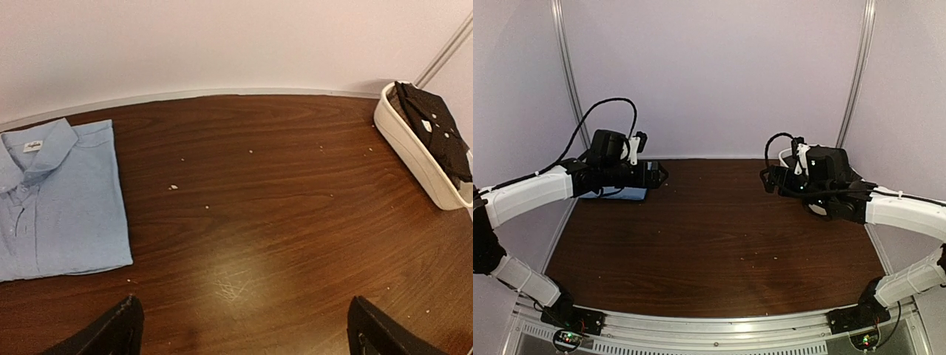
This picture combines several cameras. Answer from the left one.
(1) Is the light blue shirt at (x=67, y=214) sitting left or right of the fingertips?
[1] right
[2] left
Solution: [2]
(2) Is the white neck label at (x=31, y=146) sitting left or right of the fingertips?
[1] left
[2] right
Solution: [1]
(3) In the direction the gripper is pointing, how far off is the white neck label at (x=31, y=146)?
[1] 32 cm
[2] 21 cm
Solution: [2]
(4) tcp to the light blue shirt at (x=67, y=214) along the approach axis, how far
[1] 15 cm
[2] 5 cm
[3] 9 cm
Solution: [1]
